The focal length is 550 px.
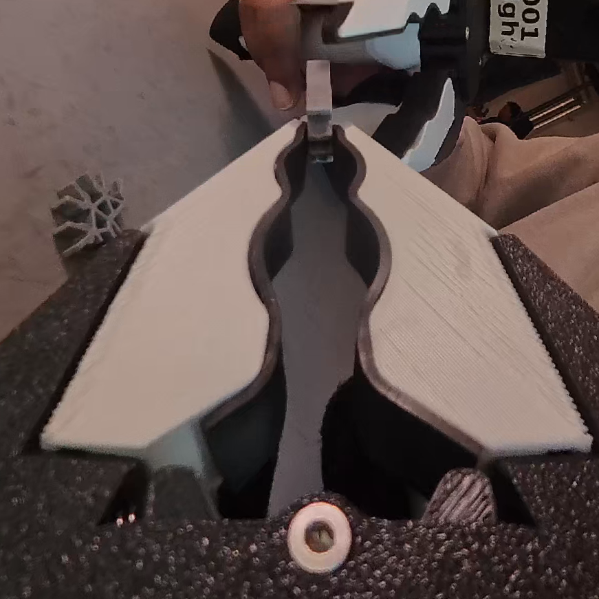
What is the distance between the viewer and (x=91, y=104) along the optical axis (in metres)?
0.184

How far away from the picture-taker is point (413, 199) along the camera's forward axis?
10.2 cm

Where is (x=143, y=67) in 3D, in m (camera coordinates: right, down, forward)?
(-0.065, -0.100, 0.220)

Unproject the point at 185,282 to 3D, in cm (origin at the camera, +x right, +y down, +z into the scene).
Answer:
(-1.7, -0.4, 8.9)

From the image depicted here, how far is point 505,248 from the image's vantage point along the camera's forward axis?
0.301 feet

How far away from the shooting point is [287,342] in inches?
9.83

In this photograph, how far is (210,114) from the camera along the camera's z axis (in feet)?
0.850

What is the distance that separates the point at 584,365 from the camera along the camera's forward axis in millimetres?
75

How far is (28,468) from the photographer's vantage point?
0.225ft

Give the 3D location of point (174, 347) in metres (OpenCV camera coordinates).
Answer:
(-0.017, 0.005, 0.080)

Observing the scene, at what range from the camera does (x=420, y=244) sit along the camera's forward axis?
0.093 metres

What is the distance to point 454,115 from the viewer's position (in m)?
0.241
